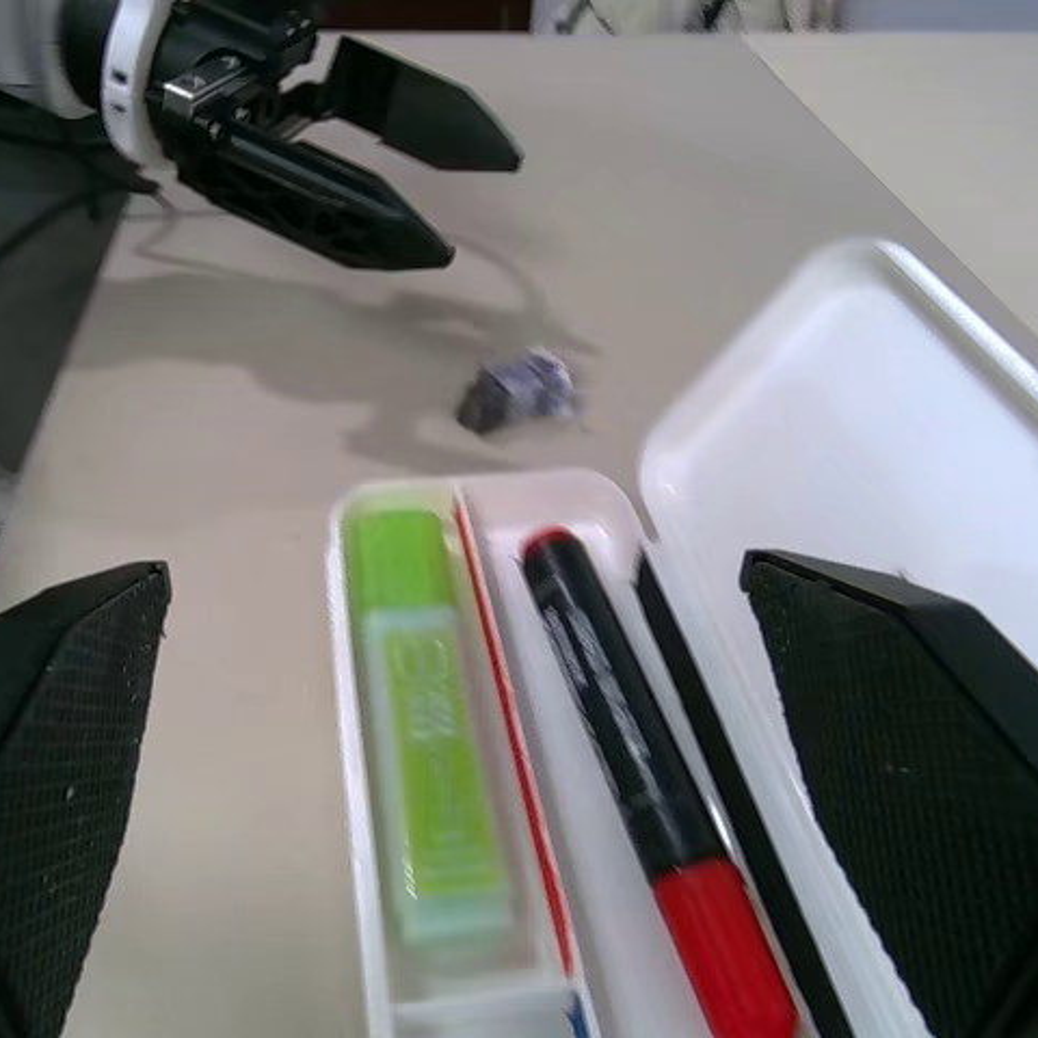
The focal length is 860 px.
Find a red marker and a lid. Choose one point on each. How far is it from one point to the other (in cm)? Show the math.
Red marker: at (699, 892), depth: about 17.1 cm
Lid: at (396, 546), depth: about 23.1 cm
Difference in the image plane: about 9.0 cm
Depth difference = 23.1 - 17.1 = 6.0 cm
Straight-line distance = sqrt(difference in the image plane^2 + depth difference^2) = sqrt(9.0^2 + 6.0^2) = 10.8 cm
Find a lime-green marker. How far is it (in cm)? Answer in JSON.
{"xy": [444, 863], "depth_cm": 17.5}
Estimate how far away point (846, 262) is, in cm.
19.7
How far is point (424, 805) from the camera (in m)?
0.183
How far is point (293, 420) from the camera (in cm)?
29.0
